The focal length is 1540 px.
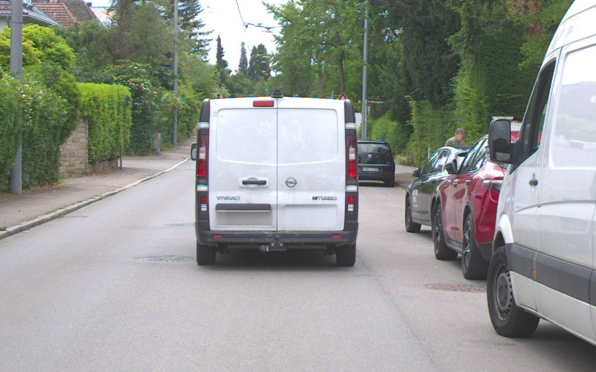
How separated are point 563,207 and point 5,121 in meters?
22.2

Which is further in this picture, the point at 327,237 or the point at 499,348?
the point at 327,237

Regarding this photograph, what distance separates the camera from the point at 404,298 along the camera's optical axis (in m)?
14.3

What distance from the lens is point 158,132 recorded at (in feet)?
252

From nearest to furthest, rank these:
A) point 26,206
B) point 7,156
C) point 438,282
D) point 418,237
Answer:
point 438,282, point 418,237, point 26,206, point 7,156

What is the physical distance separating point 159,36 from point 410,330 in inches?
2607

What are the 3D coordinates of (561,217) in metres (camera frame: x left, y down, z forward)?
(-1.73, 0.20, 10.08)

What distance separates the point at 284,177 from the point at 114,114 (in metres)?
36.5

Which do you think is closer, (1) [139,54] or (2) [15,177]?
(2) [15,177]

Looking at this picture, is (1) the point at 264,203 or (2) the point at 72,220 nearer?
(1) the point at 264,203

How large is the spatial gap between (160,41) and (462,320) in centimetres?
6687

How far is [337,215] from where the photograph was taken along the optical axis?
54.4ft

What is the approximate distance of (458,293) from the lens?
49.2ft

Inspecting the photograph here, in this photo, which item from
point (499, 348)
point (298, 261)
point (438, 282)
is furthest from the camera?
point (298, 261)

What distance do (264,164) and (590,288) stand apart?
25.6 feet

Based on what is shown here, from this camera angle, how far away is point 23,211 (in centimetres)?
2813

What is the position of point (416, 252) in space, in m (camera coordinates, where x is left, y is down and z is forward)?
(-1.56, 0.87, 20.25)

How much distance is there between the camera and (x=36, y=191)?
3434 centimetres

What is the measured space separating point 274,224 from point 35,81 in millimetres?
18457

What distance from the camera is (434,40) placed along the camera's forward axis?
49.9 meters

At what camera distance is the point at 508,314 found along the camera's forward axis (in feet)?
39.0

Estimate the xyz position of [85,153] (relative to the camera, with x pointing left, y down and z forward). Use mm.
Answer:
(6976, -1050, 50437)

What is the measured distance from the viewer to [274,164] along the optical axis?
1657cm
